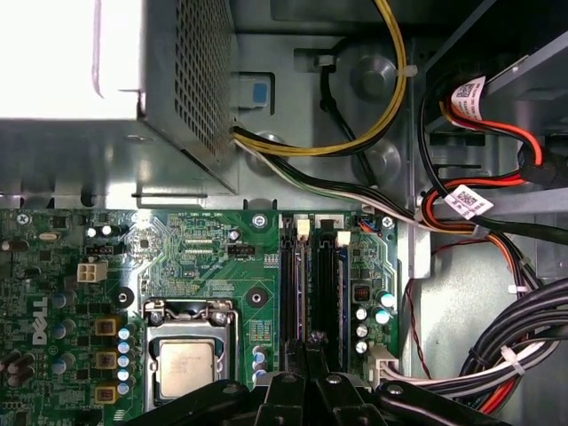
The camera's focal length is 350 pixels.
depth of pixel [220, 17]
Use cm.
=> Estimated at 14 cm.
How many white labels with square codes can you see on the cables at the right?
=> Two
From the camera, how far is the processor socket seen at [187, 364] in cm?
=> Roughly 19 cm.
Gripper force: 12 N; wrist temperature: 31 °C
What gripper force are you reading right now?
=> My gripper force reading is 12 N.
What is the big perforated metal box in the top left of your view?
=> A power supply
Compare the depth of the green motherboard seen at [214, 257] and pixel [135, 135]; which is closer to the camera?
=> Pixel [135, 135] is nearer the lens.
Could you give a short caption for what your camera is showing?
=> Inside of an open desktop computer
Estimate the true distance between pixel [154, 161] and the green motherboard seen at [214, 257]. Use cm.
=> They're about 11 cm apart.
